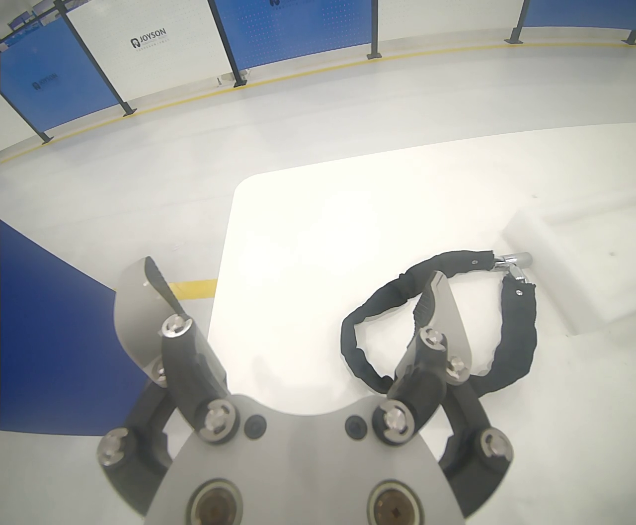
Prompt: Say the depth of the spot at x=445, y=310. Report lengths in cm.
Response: 10.0 centimeters

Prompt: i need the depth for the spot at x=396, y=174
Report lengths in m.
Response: 0.447 meters

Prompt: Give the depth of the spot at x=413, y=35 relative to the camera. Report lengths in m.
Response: 2.319 meters

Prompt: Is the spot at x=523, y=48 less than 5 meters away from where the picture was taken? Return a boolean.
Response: true

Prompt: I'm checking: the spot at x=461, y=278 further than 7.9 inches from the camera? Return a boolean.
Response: true

